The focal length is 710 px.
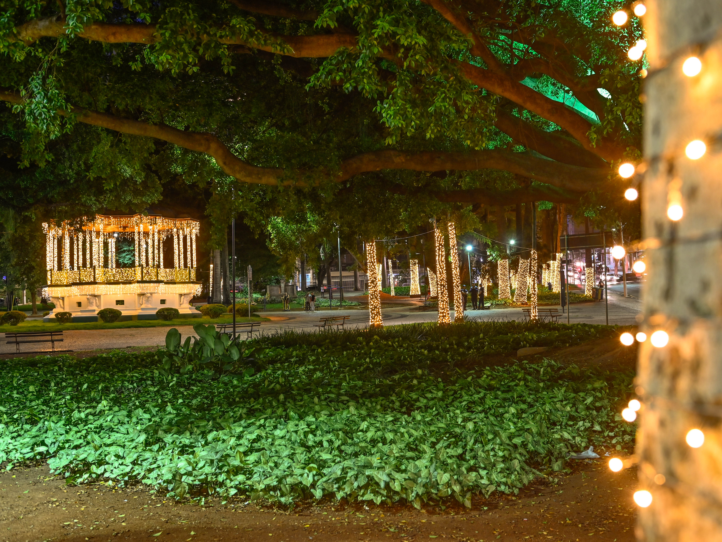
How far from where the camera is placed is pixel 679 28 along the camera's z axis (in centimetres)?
169

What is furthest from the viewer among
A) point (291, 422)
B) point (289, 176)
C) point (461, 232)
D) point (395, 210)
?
point (461, 232)

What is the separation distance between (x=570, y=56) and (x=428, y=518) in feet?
31.5

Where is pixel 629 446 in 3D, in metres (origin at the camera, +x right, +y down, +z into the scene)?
(2.81, 1.83, 7.36)

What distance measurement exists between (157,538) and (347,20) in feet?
27.8

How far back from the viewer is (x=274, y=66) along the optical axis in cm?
1483

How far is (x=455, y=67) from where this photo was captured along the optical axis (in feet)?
31.9

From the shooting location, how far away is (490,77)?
1037 centimetres

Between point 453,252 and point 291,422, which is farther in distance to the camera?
point 453,252

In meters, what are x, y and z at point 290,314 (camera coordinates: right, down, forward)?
(-4.43, 2.70, 44.69)

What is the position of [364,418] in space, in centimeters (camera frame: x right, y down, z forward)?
(4, 174, 838)

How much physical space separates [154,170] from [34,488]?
22797 millimetres

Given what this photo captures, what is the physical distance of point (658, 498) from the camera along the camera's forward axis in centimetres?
174

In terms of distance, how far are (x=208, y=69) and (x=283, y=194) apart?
304cm

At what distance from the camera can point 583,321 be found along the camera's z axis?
29204mm

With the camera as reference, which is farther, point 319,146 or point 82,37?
point 319,146

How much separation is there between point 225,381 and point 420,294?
5049 cm

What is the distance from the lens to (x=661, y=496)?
67.7 inches

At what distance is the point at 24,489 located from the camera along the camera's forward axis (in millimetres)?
6623

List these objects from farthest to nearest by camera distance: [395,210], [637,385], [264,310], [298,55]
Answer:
[264,310] → [395,210] → [298,55] → [637,385]

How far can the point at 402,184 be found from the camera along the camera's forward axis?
1609 cm

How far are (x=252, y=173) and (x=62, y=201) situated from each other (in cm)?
1566

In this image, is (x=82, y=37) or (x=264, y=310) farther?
(x=264, y=310)
